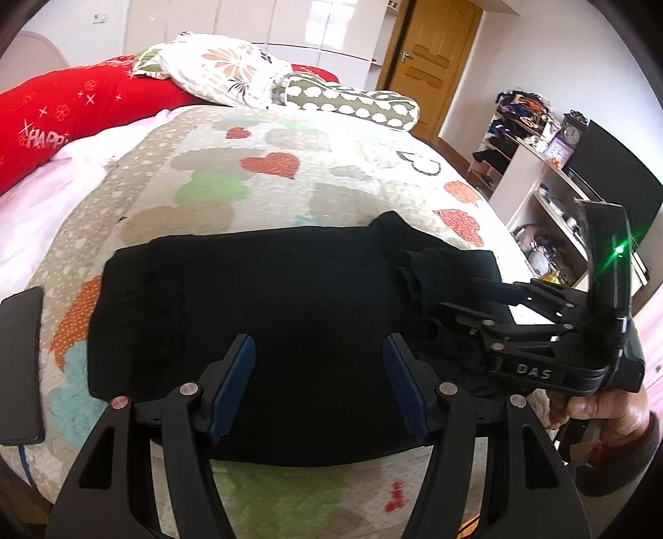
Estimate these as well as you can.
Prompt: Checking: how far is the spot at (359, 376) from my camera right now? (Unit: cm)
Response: Roughly 15.3 cm.

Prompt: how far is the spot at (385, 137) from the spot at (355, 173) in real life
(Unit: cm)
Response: Looks like 27.6 cm.

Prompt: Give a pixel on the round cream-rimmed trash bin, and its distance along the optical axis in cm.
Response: I don't see a round cream-rimmed trash bin.

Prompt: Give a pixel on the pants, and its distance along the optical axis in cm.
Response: (257, 332), 15.7 cm

